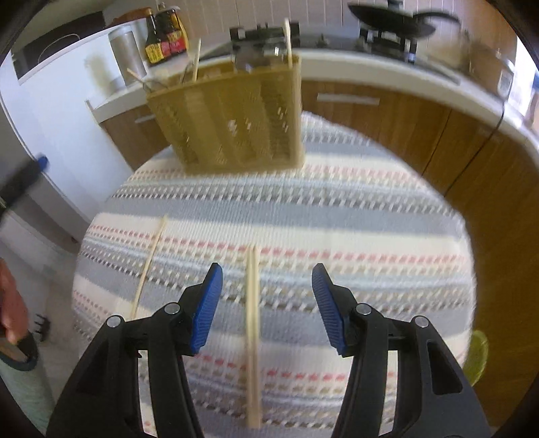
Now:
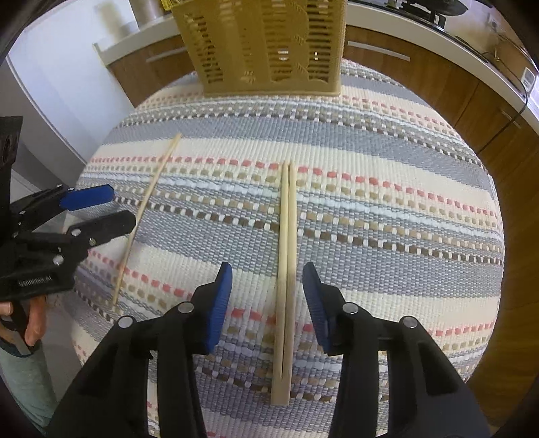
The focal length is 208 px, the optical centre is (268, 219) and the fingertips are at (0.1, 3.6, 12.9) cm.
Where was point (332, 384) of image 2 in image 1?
[293, 414]
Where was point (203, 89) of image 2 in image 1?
[184, 166]
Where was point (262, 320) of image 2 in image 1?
[237, 368]
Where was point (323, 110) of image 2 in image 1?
[286, 187]
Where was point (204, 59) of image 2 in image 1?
[181, 144]
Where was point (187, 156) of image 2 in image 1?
[174, 238]
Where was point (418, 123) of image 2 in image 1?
[378, 183]
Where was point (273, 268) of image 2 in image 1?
[242, 331]
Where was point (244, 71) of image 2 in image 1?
[215, 155]
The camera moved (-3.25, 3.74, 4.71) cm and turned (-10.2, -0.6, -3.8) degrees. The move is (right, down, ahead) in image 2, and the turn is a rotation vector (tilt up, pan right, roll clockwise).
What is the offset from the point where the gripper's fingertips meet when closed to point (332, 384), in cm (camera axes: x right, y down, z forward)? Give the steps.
In image 1: (293, 414)
Lens distortion: too large to triangulate
Depth: about 11.0 cm
Right of the camera: about 4.6 cm
Down from the camera: about 12.1 cm
Offset = (right, down, depth) - fingertips = (4.6, 12.1, 11.0) - (0.1, 3.6, 12.9) = (4.5, 8.5, -1.9) cm
Would the fingertips close on that exact spot? no
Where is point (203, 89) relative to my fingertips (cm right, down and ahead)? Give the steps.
In image 1: (184, 166)
Lens distortion: too large to triangulate
Depth: about 23.2 cm
Right of the camera: about -8.9 cm
Down from the camera: about -17.7 cm
Offset = (right, down, depth) - fingertips = (-8.9, -17.7, 23.2) - (0.1, 3.6, 12.9) = (-9.0, -21.3, 10.3) cm
Would the fingertips close on that exact spot? no
